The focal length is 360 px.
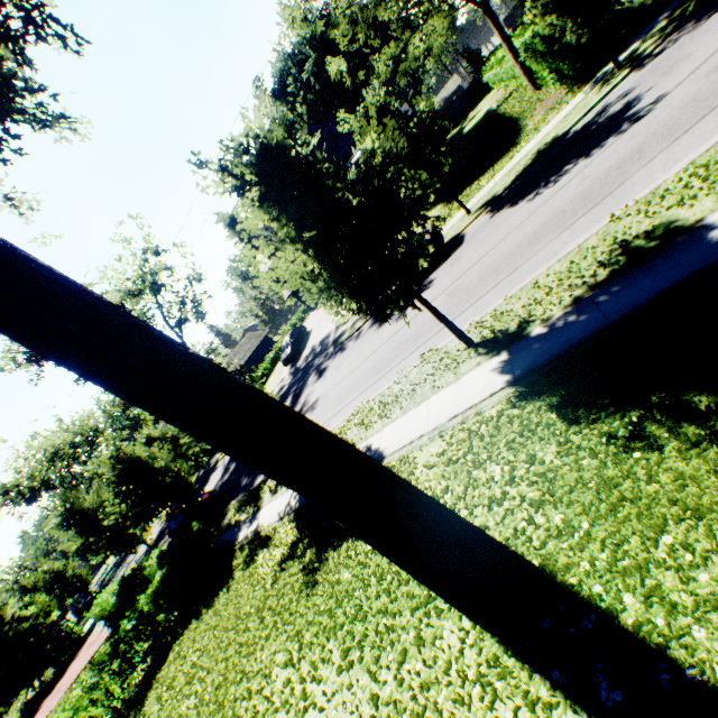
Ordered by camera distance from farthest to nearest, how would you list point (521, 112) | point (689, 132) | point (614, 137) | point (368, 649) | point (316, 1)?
point (316, 1)
point (521, 112)
point (614, 137)
point (689, 132)
point (368, 649)

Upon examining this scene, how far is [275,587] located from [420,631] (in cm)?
533

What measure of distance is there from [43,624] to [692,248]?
4157cm

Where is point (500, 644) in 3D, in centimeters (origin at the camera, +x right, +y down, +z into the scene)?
(144, 290, 364)

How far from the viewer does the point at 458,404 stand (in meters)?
7.78

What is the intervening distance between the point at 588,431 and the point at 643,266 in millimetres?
3319

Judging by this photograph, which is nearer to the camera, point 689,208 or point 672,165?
point 689,208

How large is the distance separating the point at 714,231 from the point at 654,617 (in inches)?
216

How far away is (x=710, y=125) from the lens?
23.6 feet

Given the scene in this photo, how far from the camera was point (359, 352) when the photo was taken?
17594 millimetres

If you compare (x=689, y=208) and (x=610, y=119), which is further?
(x=610, y=119)

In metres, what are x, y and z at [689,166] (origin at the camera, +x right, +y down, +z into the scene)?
(6.19, -3.60, 6.72)

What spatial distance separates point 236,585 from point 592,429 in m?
10.8

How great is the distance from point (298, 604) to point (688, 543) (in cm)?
682

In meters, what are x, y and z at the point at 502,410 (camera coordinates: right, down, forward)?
(2.60, 0.93, 6.52)

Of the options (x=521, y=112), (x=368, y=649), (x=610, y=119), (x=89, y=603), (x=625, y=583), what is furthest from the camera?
(x=89, y=603)

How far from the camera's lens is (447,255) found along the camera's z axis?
1639 centimetres

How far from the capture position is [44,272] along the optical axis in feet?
8.11

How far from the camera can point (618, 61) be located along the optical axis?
522 inches

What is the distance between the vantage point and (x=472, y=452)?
6.33 metres

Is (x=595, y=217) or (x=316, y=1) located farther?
(x=316, y=1)

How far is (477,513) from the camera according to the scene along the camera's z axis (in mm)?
5301

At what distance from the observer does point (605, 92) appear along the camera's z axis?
43.0 feet
